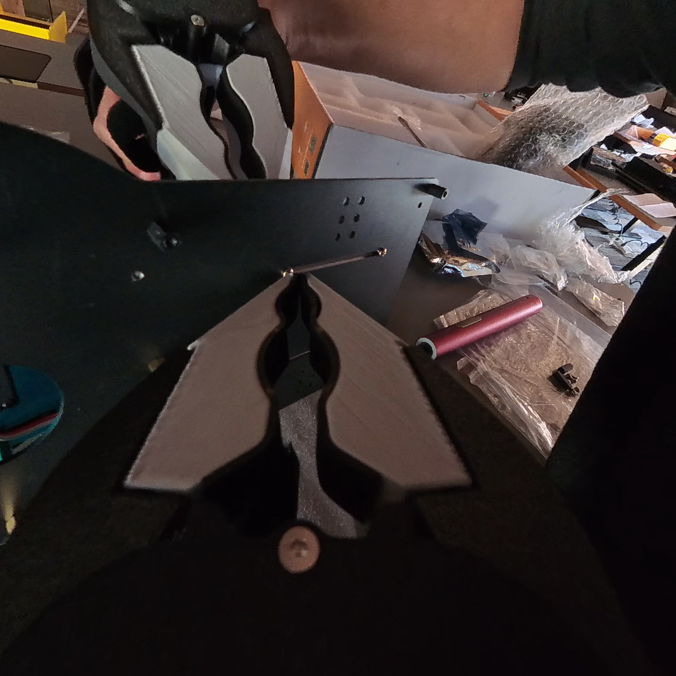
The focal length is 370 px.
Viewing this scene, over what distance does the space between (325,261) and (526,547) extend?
12.8cm

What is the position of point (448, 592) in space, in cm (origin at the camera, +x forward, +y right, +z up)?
(5.2, 1.4, -3.2)

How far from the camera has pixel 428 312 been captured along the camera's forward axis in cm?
32.9

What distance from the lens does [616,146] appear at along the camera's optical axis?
354.8 centimetres

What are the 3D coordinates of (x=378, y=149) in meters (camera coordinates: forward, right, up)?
(0.339, 0.036, 0.181)

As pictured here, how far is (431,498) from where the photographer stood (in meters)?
0.066

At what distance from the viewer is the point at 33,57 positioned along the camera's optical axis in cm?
39.9

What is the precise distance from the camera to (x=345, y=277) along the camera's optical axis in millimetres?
184

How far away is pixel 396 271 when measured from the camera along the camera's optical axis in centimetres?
21.8

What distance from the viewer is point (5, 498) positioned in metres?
0.114

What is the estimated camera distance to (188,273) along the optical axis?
11.5 centimetres

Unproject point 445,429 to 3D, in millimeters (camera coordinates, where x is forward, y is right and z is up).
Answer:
(78, 21, -18)

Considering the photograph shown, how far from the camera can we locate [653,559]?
17.1cm

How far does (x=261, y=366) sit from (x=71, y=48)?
65.2 centimetres

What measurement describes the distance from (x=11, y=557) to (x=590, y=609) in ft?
0.268

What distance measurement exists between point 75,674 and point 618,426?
21.8cm

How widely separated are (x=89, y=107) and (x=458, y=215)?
1.125 ft

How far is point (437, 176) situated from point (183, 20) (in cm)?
28.0
